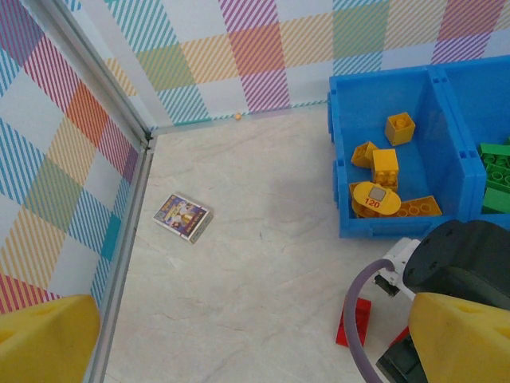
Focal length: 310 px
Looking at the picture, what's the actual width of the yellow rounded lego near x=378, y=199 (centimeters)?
3.6 centimeters
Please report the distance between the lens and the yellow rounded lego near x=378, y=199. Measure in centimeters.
42.1 centimeters
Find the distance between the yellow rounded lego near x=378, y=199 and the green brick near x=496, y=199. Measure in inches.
6.0 inches
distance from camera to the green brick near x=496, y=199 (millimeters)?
408 millimeters
